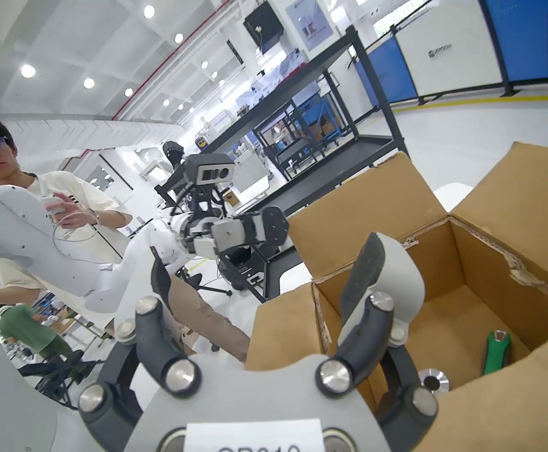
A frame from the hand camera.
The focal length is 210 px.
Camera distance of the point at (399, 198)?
roughly 12.3in
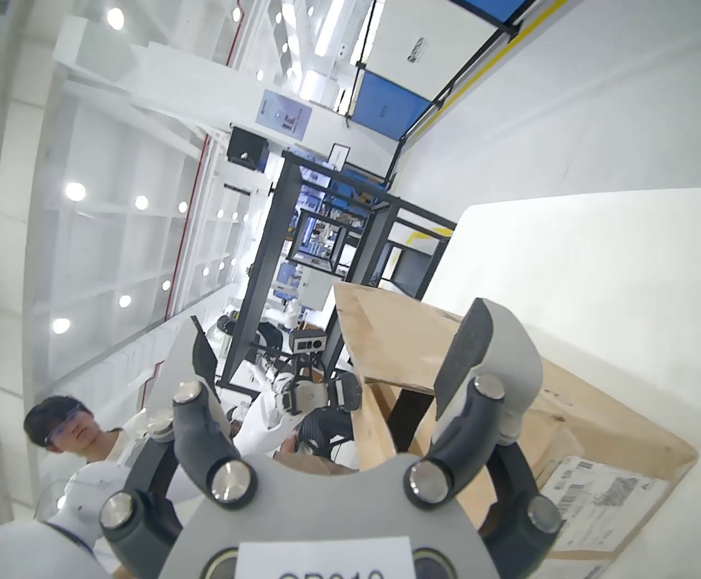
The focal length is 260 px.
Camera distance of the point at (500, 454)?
roughly 2.9in
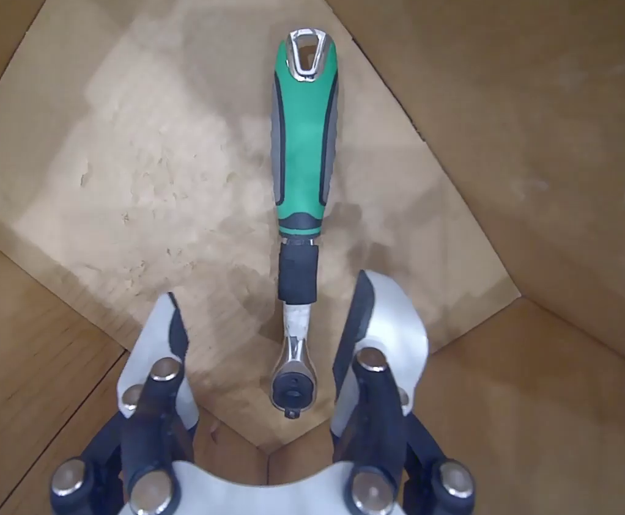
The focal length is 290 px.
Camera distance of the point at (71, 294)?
roughly 6.6in
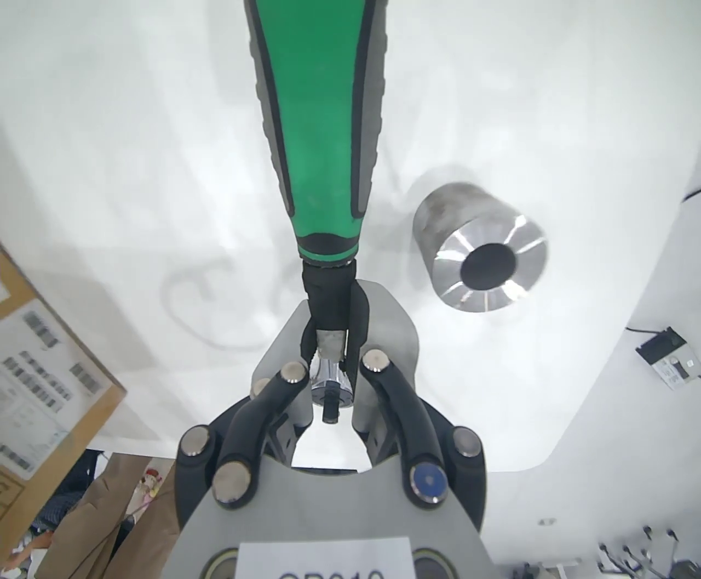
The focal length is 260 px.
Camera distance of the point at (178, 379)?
roughly 9.0in
